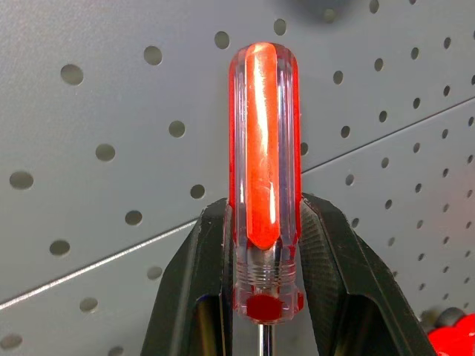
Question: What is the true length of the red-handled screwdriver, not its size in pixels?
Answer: 8.7 cm.

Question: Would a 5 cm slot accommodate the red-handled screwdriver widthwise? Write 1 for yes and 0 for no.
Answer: 1

